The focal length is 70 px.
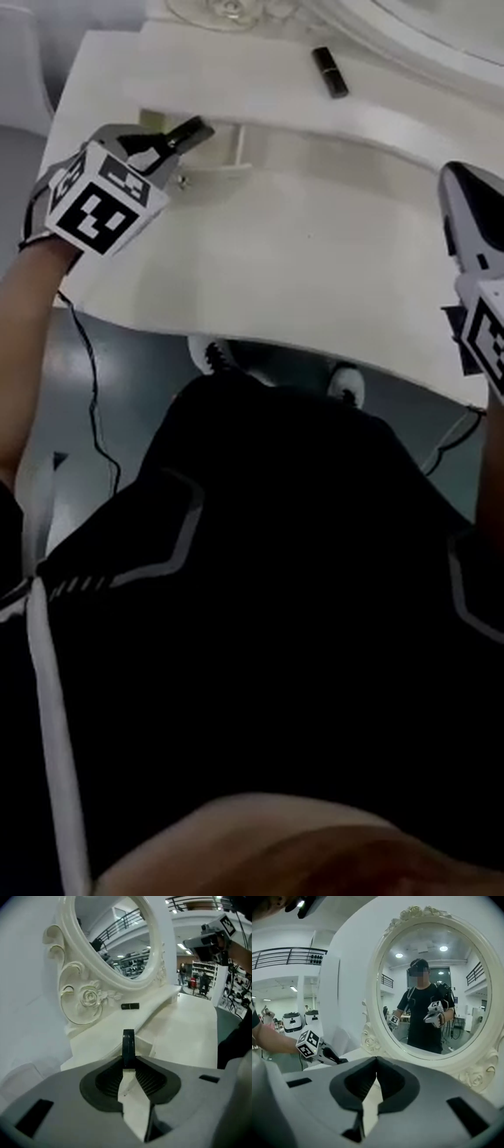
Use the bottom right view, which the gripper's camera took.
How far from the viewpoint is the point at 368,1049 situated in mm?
433

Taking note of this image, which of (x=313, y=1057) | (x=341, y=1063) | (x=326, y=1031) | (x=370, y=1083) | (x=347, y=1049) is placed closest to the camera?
(x=370, y=1083)

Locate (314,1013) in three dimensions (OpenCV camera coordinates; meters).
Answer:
(-1.816, -0.243, 1.740)

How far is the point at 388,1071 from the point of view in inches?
2.85

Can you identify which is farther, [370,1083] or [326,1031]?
[326,1031]

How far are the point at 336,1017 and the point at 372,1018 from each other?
0.826 meters

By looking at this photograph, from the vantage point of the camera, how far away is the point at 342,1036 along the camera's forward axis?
734 mm

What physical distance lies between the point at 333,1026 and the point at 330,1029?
0.063 meters

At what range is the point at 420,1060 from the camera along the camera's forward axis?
0.814 ft

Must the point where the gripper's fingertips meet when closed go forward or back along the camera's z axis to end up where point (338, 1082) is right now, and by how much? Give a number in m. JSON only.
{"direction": "back", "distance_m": 0.067}

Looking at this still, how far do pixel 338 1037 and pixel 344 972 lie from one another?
30.35 inches

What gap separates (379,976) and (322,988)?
34.95 inches

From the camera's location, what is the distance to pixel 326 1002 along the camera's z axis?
2.812ft

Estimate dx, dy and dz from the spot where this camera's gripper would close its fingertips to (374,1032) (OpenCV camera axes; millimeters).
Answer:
(-8, 2, 264)

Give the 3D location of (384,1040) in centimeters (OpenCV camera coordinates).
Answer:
(2.9, 8.6, 33.7)

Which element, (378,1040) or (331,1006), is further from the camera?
(331,1006)

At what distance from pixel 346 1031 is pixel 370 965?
0.660m

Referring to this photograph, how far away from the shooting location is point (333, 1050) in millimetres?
325

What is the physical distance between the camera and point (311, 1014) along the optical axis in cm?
170.0

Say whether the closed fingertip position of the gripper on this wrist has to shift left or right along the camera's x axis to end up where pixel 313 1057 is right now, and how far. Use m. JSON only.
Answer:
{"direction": "left", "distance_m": 0.243}

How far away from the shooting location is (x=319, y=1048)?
0.851 ft

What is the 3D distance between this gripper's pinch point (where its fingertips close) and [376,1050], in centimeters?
30.2

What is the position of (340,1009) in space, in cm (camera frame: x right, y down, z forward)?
(-47.1, -15.3, 87.6)

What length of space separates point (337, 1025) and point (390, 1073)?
1090 millimetres

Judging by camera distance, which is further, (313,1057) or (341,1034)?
(341,1034)

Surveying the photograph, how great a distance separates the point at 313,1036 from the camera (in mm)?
228

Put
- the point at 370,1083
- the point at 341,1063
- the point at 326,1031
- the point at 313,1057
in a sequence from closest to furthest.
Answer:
1. the point at 370,1083
2. the point at 313,1057
3. the point at 341,1063
4. the point at 326,1031
